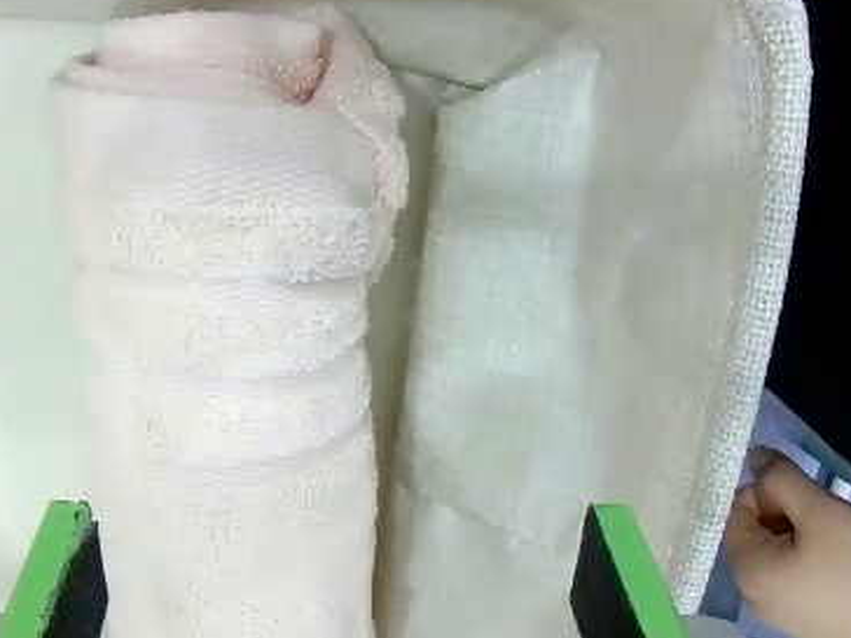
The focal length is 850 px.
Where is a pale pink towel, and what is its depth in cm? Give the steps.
Position in the image: (230, 445)
Opposite edges: (91, 424), (371, 403)
Apparent span = sqrt((371 - 91)**2 + (424 - 403)**2) = 281 px
Actual span ~ 6.0 cm
Distance from the camera = focal length * actual span / apparent span = 850 * 6.0 / 281 = 18.1 cm
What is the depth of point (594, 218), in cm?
18.9
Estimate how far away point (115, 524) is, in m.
0.18
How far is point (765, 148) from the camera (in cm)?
12.7
